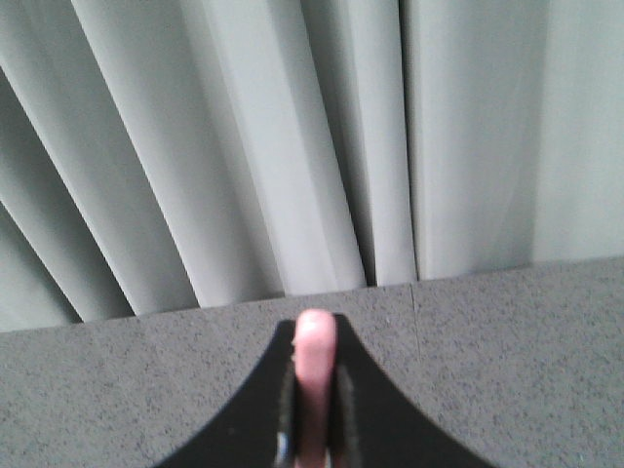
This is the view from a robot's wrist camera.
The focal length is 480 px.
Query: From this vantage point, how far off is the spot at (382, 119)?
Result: 40 cm
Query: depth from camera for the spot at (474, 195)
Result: 44 cm
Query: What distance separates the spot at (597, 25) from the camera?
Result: 38 cm
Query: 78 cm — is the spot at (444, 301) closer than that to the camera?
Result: Yes
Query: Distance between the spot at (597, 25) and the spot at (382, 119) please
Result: 18 cm
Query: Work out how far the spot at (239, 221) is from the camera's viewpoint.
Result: 50 cm
